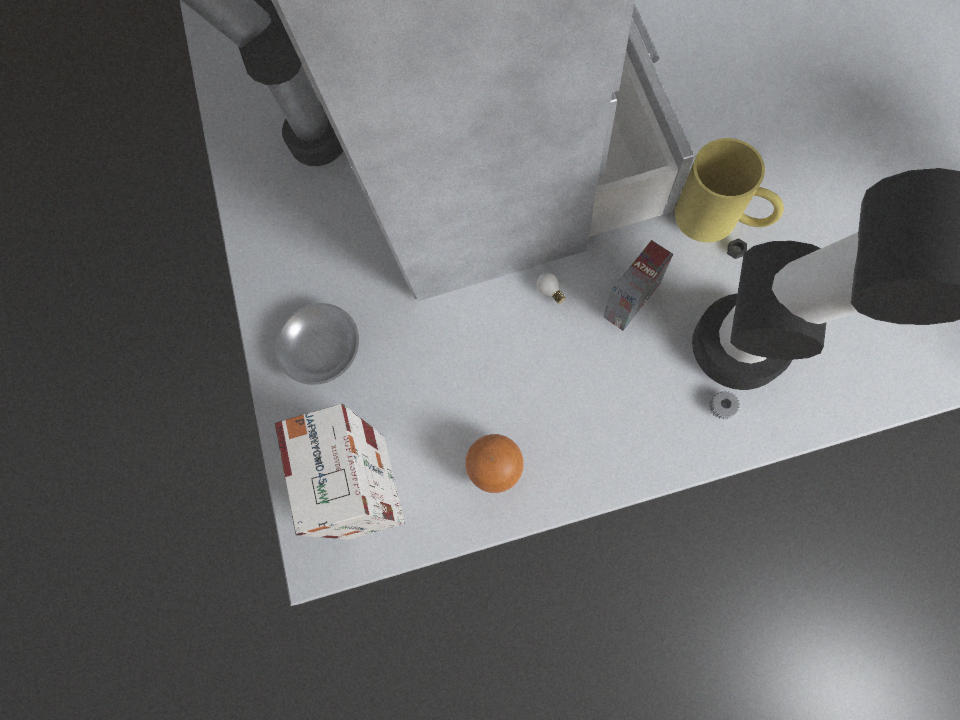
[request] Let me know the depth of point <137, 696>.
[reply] approx. 1452 mm
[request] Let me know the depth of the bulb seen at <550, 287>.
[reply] approx. 755 mm
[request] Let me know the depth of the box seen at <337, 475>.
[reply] approx. 564 mm
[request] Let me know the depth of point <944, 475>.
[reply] approx. 1442 mm
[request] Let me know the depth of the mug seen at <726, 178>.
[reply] approx. 763 mm
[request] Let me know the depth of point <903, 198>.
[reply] approx. 460 mm
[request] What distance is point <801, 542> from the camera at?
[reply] approx. 1428 mm
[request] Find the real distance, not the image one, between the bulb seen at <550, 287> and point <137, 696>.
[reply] approx. 1363 mm
